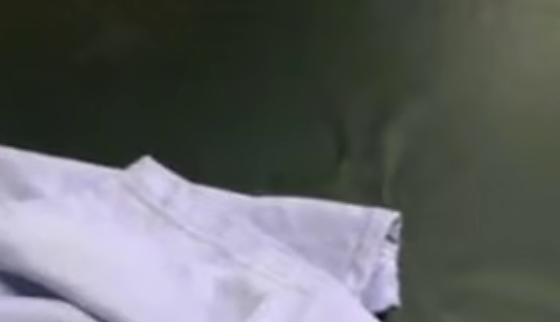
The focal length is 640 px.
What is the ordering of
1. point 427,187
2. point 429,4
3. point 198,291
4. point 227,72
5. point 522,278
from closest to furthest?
point 198,291 → point 522,278 → point 427,187 → point 227,72 → point 429,4

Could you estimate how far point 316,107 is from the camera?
0.404 m

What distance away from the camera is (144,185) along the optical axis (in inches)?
12.85

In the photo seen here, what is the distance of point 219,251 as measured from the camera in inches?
11.13

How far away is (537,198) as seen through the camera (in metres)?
0.350

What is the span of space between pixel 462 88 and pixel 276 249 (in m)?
0.184

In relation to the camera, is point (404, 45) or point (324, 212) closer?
point (324, 212)

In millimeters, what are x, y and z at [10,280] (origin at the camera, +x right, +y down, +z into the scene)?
(-125, 55, 278)

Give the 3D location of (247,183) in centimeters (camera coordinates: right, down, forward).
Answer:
(-1.9, 1.3, 35.4)

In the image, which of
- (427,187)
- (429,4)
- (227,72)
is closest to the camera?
(427,187)

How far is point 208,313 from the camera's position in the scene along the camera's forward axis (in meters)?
0.263

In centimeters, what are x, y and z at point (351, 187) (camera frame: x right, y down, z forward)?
(3.7, 1.5, 35.5)

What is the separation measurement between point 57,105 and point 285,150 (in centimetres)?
15.4

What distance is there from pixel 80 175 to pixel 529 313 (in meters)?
0.225

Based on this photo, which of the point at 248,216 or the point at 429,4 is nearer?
the point at 248,216

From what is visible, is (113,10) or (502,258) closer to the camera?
(502,258)

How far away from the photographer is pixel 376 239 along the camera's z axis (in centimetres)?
30.5

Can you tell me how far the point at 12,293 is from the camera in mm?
275

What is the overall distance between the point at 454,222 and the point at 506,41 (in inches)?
6.67

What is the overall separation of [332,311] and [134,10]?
1.022 ft

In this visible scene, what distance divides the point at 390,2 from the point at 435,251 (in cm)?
23.0

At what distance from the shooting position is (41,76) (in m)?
0.429

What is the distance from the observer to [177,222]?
296mm
